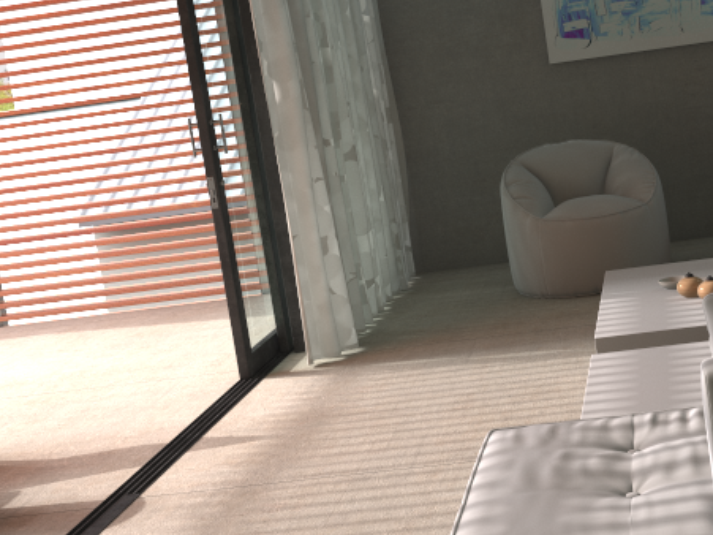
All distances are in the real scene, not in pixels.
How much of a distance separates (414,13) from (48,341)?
3.07 meters

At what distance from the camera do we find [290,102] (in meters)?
6.75

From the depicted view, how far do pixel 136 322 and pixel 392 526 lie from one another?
5025 mm

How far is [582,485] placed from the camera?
3.25 metres

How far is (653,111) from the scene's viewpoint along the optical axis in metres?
8.66

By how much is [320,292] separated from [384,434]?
1547 mm

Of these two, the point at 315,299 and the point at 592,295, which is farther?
the point at 592,295

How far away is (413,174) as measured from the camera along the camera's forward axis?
905 cm

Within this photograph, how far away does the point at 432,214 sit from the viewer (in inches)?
357

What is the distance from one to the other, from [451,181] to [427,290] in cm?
90

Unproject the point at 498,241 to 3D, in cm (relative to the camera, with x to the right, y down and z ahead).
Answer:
(92, -17, 901)

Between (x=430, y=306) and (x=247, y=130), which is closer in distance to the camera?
(x=247, y=130)

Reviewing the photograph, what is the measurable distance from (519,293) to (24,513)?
11.2 feet

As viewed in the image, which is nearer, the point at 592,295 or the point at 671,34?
the point at 592,295

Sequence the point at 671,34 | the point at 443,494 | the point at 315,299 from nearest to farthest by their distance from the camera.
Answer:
the point at 443,494 < the point at 315,299 < the point at 671,34

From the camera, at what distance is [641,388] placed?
14.9 feet

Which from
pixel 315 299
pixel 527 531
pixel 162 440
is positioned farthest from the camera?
pixel 315 299

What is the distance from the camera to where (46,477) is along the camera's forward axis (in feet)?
19.0

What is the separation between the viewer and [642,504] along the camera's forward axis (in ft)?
10.1

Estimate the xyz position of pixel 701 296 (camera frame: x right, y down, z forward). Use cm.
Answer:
(142, 12, 566)

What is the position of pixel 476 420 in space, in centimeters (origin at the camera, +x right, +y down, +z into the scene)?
(47, 59, 544)

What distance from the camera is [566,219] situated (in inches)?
293

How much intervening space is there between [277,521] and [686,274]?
7.10 feet
